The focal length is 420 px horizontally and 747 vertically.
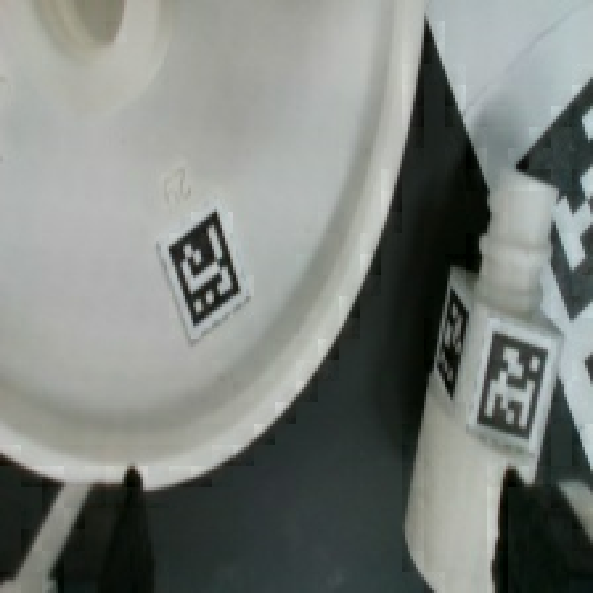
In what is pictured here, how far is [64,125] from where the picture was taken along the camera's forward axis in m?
0.169

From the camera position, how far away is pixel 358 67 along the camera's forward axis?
0.492 feet

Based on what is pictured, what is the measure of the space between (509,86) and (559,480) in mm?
113

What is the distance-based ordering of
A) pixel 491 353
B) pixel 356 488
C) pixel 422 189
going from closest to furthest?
pixel 491 353
pixel 422 189
pixel 356 488

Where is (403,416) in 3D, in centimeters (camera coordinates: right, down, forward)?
(4.9, 3.3, 19.8)

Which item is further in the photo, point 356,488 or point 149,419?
point 356,488

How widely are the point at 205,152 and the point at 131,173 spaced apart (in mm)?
32

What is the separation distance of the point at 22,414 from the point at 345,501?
5.72 inches

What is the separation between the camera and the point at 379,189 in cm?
14.5

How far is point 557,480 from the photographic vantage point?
0.201 metres

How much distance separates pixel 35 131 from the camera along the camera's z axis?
17.0cm

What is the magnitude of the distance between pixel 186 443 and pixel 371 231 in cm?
8.6

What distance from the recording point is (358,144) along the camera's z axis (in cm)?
15.3

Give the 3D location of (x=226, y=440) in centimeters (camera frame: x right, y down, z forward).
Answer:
(-2.9, 3.3, 16.3)

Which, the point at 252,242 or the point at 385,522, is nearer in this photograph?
the point at 252,242

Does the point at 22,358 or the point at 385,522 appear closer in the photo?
the point at 22,358

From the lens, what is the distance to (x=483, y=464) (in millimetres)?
153

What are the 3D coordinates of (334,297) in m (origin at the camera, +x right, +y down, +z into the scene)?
(0.012, 0.001, 0.152)

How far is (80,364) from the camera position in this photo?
0.179 metres

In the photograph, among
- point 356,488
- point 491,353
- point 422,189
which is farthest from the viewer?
point 356,488

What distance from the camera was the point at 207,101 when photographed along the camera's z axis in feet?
0.539

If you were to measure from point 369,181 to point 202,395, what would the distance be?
0.274 ft

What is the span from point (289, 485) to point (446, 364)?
8.7 centimetres
